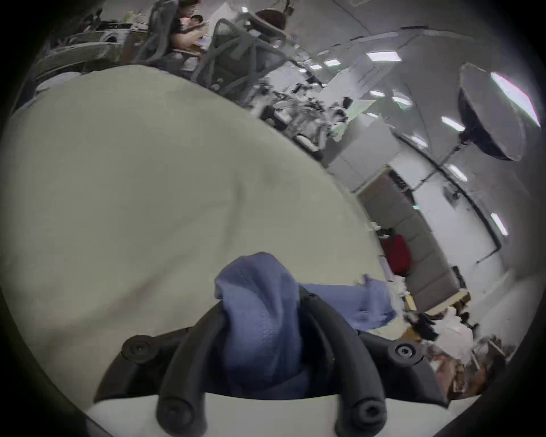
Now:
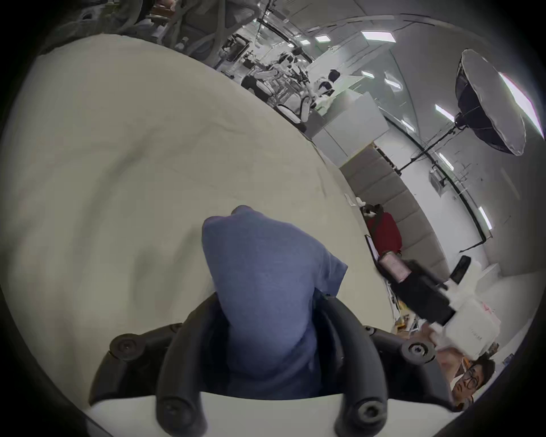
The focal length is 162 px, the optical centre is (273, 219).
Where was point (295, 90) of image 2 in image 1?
[311, 118]
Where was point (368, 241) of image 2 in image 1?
[381, 261]
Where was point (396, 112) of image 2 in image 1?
[407, 129]
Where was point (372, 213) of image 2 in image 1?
[386, 236]
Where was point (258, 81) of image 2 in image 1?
[275, 111]
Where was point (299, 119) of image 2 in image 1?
[317, 147]
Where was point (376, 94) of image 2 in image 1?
[386, 112]
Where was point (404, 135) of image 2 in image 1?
[417, 152]
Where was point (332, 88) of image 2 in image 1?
[346, 115]
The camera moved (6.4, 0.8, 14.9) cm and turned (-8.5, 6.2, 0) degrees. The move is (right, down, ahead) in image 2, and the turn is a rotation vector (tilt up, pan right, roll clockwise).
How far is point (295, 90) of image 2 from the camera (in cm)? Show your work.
Match in image 1: (311, 118)
Lens distortion: too large to triangulate
Estimated depth: about 269.3 cm
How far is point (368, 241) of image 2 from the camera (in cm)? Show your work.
Match in image 1: (381, 261)
Lens distortion: too large to triangulate
Estimated depth: about 64.7 cm
